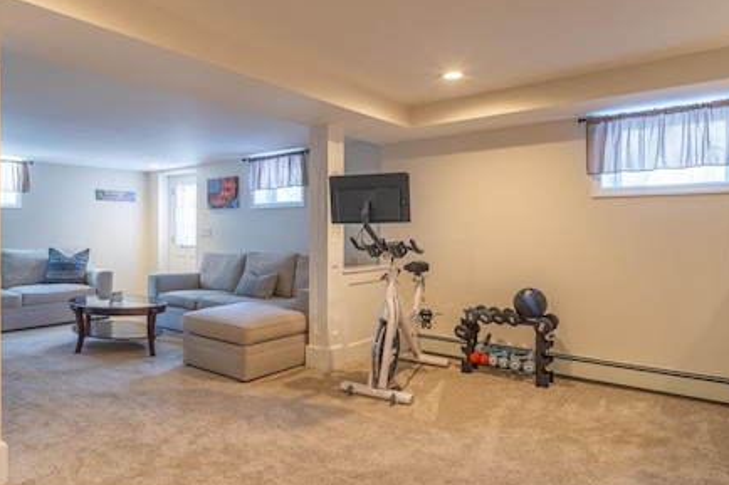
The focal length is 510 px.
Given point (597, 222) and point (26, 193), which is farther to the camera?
point (26, 193)

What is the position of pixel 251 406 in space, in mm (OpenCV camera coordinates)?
(-753, 1079, 3265)

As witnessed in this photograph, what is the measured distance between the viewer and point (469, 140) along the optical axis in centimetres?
466

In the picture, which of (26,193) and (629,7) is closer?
(629,7)

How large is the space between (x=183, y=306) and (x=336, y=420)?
3.19 m

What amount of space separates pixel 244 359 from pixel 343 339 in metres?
0.96

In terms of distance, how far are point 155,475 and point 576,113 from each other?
145 inches

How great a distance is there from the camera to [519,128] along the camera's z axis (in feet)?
14.4

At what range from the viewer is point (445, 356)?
4752mm

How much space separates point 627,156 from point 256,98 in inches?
107

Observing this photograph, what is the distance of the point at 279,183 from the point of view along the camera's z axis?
20.3 ft

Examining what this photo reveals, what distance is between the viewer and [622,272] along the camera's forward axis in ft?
13.1

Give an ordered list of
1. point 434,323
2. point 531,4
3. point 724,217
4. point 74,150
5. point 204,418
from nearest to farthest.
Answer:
point 531,4
point 204,418
point 724,217
point 434,323
point 74,150

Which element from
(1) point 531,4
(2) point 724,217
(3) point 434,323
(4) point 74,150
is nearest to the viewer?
(1) point 531,4

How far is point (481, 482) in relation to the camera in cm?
238

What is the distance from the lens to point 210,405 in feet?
10.7

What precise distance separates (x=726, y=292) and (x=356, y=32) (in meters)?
2.98

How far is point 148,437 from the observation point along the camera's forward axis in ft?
8.93

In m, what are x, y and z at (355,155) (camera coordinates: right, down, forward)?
(-0.12, -0.97, 5.65)

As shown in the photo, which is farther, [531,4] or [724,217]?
[724,217]

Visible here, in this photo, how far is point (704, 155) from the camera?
3.65 m

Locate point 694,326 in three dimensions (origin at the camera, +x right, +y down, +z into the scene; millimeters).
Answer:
(2254, 581, 3736)

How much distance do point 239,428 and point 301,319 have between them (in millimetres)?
1508
